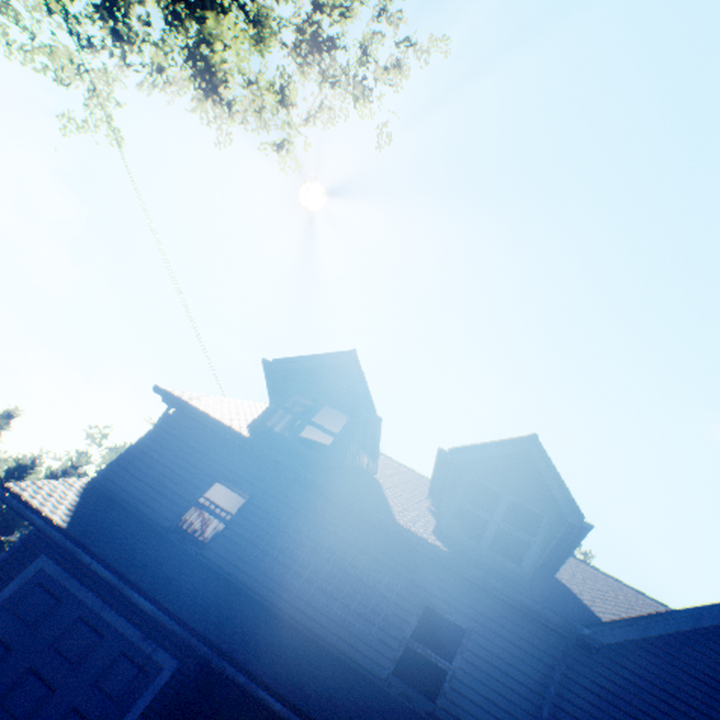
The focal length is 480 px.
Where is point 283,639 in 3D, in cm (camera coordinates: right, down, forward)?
(-124, 466, 801)

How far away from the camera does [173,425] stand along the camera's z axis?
11561 mm

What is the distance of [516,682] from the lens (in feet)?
25.8

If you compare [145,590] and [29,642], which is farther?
[29,642]

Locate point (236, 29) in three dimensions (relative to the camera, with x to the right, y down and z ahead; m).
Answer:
(-2.47, -6.71, 10.29)

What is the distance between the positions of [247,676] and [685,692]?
729cm

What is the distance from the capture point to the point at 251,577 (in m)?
9.12

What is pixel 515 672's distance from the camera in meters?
7.98

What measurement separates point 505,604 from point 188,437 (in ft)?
25.0

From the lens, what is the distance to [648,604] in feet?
41.2

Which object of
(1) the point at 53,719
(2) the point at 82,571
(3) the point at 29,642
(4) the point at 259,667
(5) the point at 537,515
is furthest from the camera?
(5) the point at 537,515

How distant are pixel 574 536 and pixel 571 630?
2128 millimetres

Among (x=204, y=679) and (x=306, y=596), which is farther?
(x=306, y=596)

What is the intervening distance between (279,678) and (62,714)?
359 centimetres

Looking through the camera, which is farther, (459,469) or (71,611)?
(459,469)

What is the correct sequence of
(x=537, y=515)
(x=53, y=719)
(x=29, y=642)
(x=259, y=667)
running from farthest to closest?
(x=537, y=515)
(x=29, y=642)
(x=53, y=719)
(x=259, y=667)

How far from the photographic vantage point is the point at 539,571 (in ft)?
35.5

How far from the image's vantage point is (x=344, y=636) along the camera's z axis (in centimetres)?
841

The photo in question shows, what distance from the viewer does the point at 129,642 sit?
8.43m

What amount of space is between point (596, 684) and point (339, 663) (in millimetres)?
4392

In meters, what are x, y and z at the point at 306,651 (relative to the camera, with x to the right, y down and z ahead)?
(-0.86, 4.84, 7.95)

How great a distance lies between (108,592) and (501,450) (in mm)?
8242

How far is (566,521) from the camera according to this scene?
9.66 m
